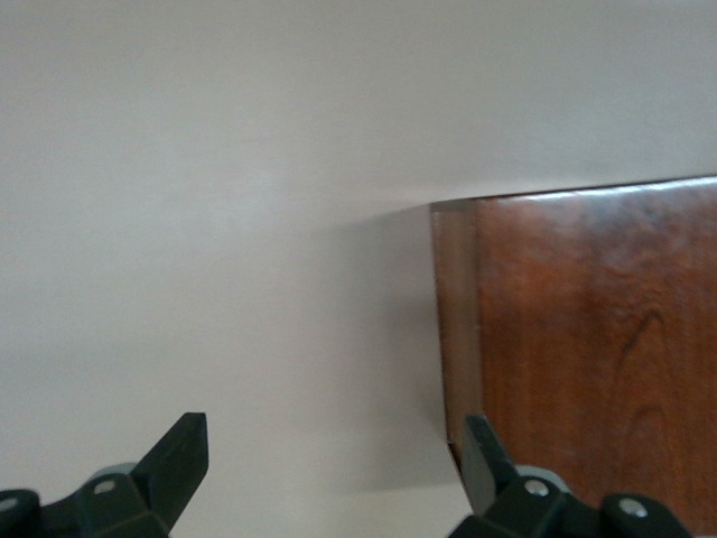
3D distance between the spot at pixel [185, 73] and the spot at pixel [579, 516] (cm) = 61.5
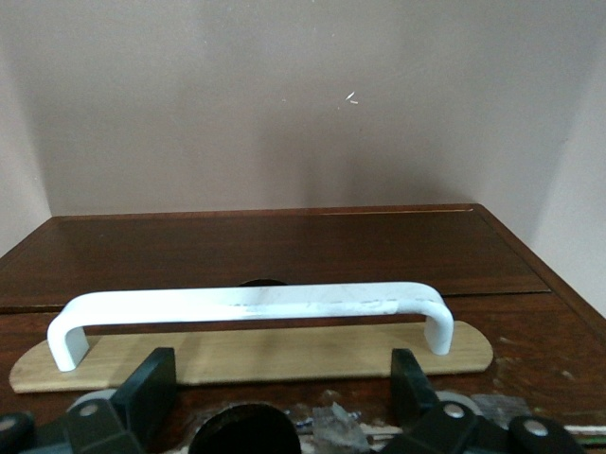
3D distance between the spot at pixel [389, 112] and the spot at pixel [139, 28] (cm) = 17.3
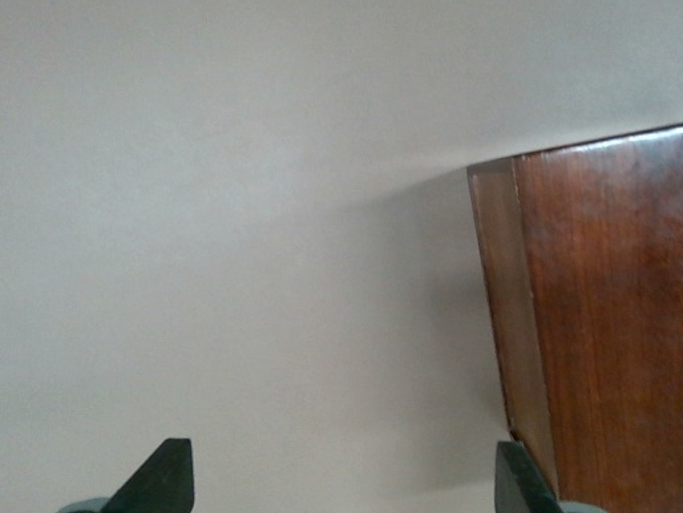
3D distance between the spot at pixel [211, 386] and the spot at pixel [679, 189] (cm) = 55.8
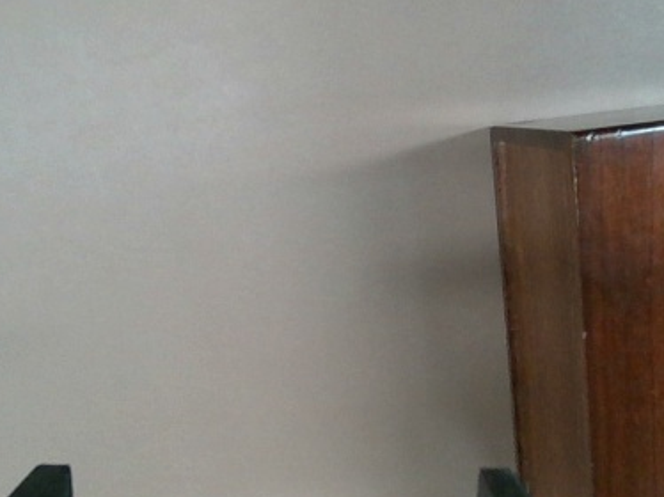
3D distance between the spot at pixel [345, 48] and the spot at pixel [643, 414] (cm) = 35.4
